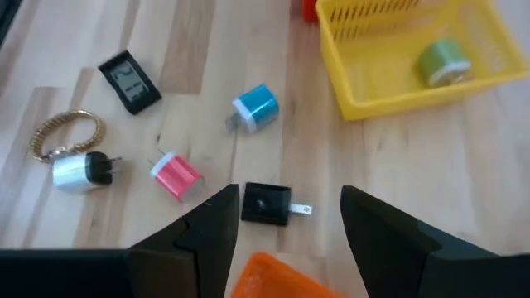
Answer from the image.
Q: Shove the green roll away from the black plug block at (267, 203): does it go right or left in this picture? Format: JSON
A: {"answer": "right"}
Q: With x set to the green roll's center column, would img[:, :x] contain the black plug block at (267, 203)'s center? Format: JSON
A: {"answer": "yes"}
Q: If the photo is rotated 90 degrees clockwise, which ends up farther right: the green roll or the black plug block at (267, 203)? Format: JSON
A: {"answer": "the green roll"}
